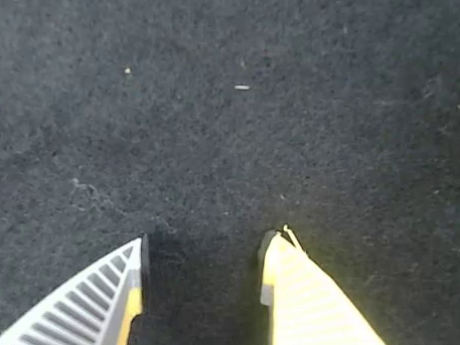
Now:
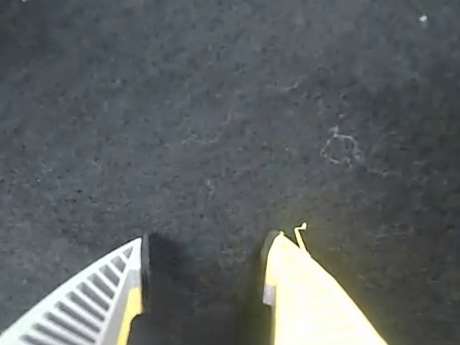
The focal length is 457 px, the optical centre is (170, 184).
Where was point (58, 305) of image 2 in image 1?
on the gripper
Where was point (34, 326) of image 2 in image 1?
on the gripper
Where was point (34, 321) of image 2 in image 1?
on the gripper
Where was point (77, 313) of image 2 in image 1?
on the gripper
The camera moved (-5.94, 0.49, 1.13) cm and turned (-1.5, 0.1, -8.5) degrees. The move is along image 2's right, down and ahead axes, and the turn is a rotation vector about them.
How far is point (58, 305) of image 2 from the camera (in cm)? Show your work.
Match in image 1: it moves with the camera, so can't triangulate
Depth by eye ≈ 9.6 cm
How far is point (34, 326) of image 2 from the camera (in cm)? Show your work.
Match in image 1: it moves with the camera, so can't triangulate
Depth by eye ≈ 9.0 cm
